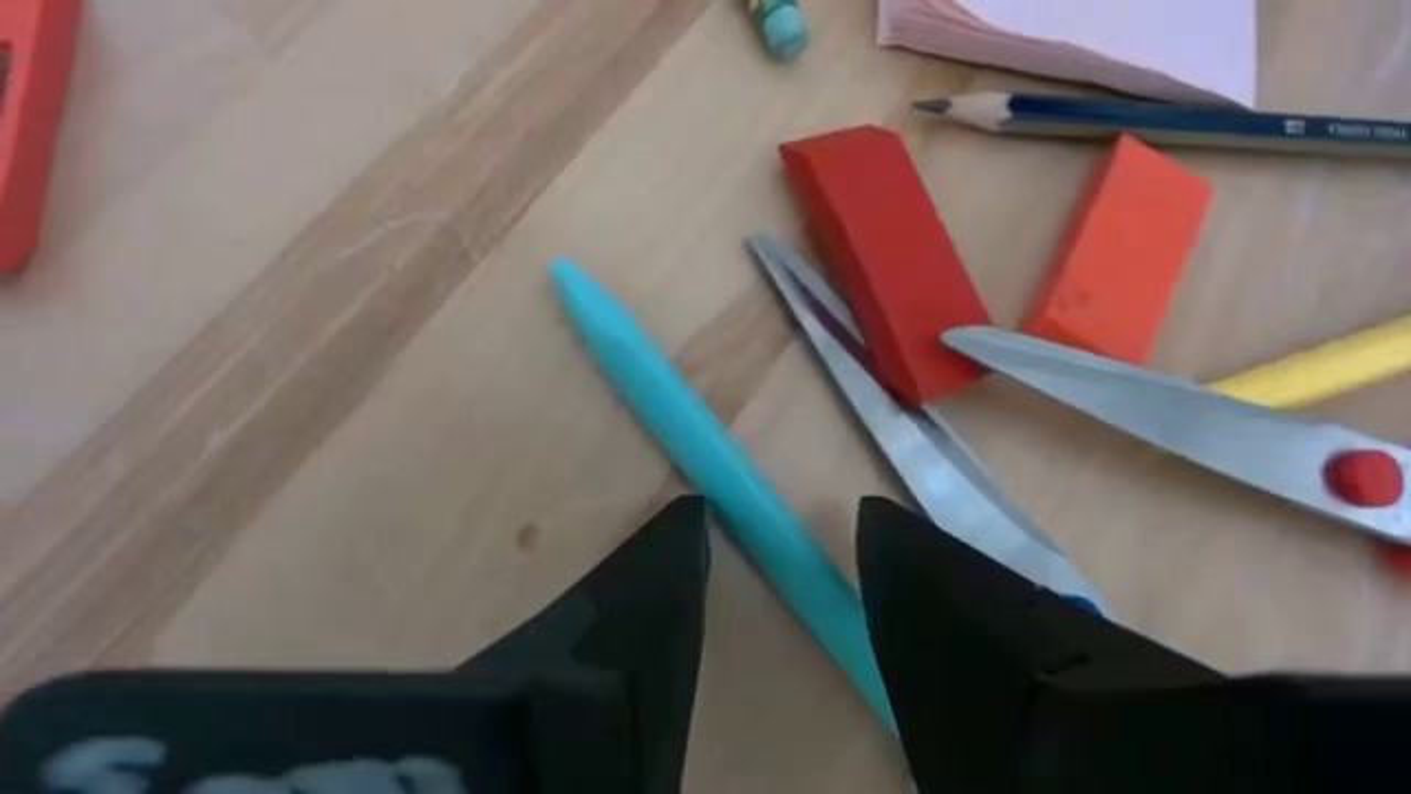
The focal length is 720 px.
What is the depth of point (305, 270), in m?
0.107
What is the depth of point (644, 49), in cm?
12.4
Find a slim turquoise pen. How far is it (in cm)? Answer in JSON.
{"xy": [739, 486], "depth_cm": 10.7}
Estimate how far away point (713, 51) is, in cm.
12.6
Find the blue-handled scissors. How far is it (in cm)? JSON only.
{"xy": [905, 420], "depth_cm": 11.5}
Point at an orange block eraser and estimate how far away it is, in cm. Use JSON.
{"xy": [1125, 250], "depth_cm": 12.7}
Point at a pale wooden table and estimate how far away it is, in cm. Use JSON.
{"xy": [289, 420], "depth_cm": 10.3}
